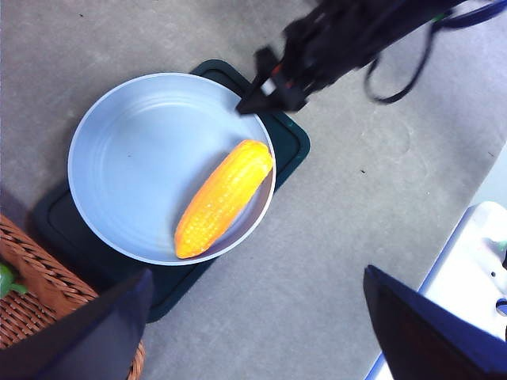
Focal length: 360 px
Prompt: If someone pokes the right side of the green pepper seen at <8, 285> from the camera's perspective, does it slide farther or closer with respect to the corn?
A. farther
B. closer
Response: A

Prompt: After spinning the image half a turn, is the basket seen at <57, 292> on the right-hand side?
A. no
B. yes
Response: B

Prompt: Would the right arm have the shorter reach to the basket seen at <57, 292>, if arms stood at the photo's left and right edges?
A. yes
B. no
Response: B

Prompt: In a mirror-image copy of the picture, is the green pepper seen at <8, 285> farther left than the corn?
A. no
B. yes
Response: A

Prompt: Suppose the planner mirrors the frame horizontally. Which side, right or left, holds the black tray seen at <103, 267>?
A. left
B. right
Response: B

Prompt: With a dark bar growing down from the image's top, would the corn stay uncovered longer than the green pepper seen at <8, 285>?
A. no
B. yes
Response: A

